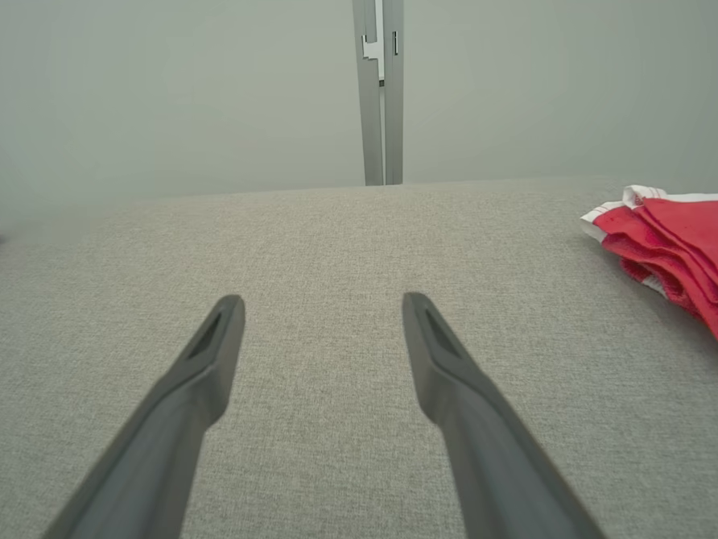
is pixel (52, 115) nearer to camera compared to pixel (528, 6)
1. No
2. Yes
1. No

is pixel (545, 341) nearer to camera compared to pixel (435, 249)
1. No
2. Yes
2. Yes

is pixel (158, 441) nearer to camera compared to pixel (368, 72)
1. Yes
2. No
1. Yes

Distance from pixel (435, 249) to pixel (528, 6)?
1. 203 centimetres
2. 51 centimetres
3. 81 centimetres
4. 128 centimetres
2. 51 centimetres

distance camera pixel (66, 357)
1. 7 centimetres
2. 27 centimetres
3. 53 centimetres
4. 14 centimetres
2. 27 centimetres

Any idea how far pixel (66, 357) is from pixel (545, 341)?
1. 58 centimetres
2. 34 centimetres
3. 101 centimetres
2. 34 centimetres

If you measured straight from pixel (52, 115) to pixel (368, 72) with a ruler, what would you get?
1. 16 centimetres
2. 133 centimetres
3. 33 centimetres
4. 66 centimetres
4. 66 centimetres

